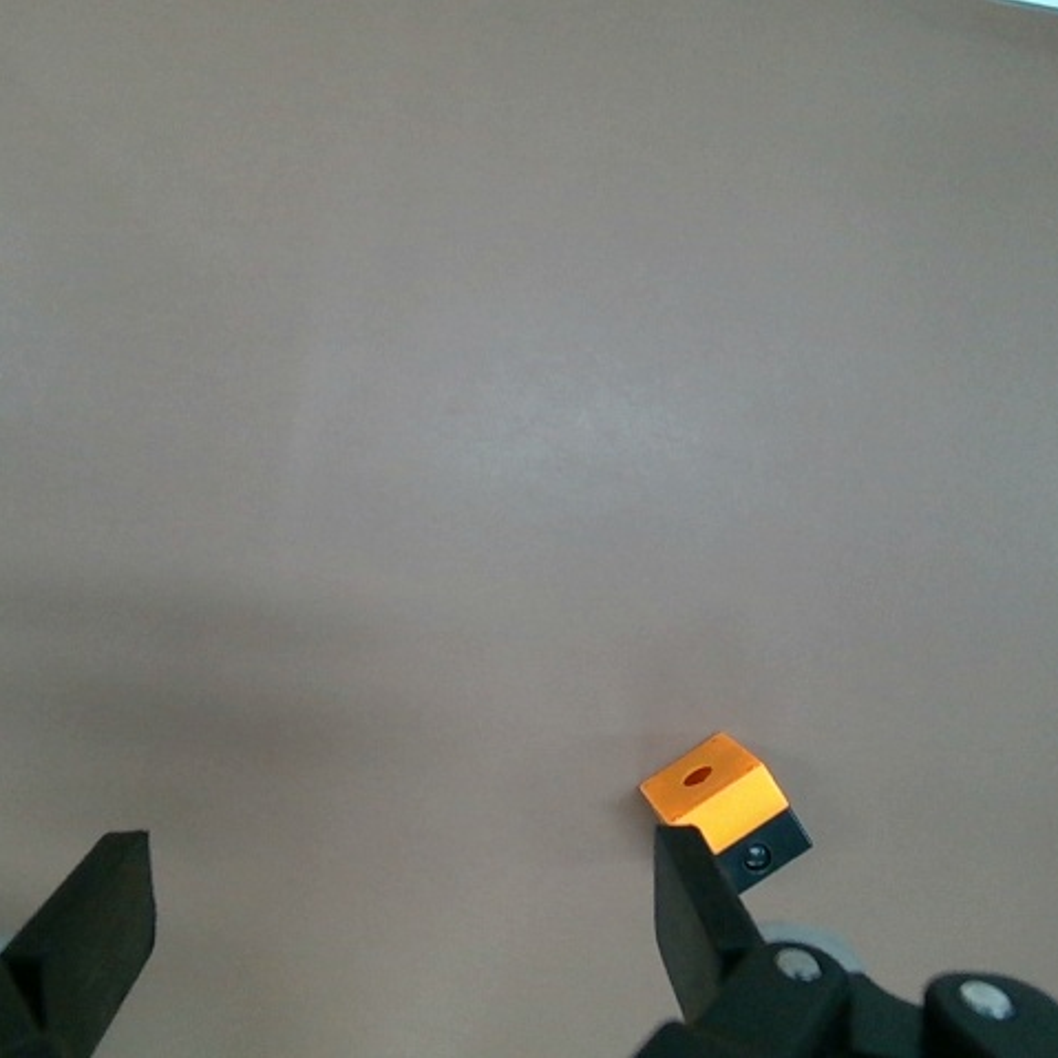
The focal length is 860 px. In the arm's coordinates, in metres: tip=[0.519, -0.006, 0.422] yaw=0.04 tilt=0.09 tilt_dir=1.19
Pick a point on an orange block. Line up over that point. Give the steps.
Orange block: at (716, 791)
Spot straight below the gripper: (415, 600)
Error right in the picture ≈ 0.188 m
Error up in the picture ≈ -0.120 m
Picture right, in the arm's axes = (cos(yaw), sin(yaw)) = (cos(0.04), sin(0.04)) = (0.999, 0.040)
Picture up, in the arm's axes = (-sin(yaw), cos(yaw)) = (-0.040, 0.999)
Move = error right × picture right + error up × picture up = 0.188 × (0.999, 0.040) + (-0.120) × (-0.040, 0.999) = (0.193, -0.112) m
Target = tip + move = (0.519, -0.006) + (0.193, -0.112) = (0.712, -0.118) m
Distance to move = √(0.193² + (-0.112)²) = 0.223 m
Lined up before moving (within 0.02 m)? 0.223 ≥ 0.02, so no
